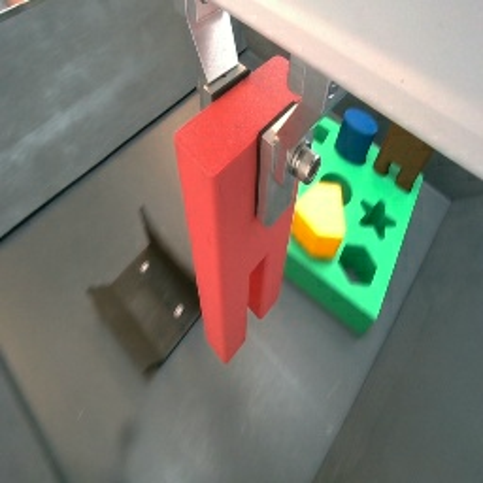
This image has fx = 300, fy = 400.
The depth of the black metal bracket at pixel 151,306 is 41.6 centimeters.
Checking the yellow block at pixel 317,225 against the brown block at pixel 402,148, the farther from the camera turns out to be the brown block.
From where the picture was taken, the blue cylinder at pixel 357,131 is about 44.8 centimeters away.
